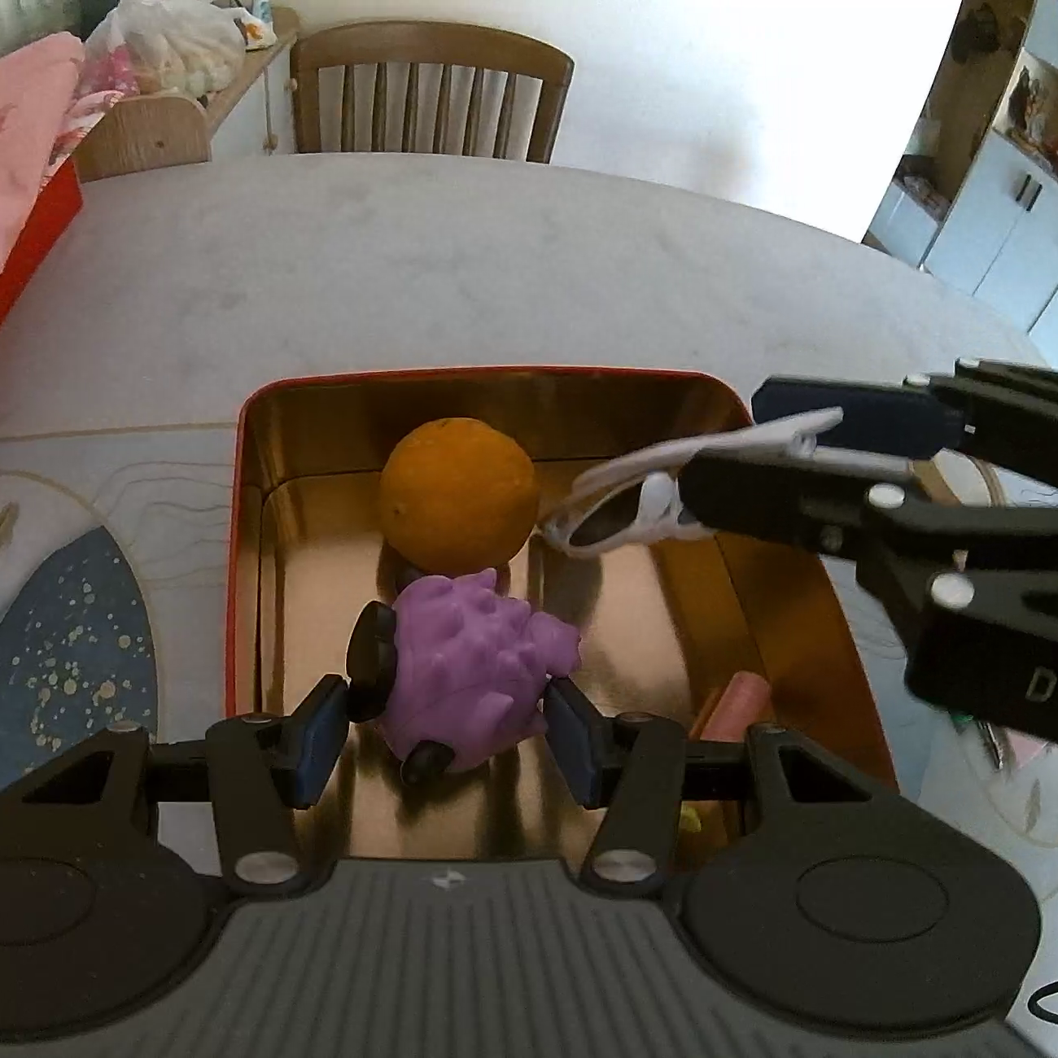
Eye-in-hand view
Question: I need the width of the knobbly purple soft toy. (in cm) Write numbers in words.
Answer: six centimetres

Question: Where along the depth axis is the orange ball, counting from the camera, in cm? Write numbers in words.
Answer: eighteen centimetres

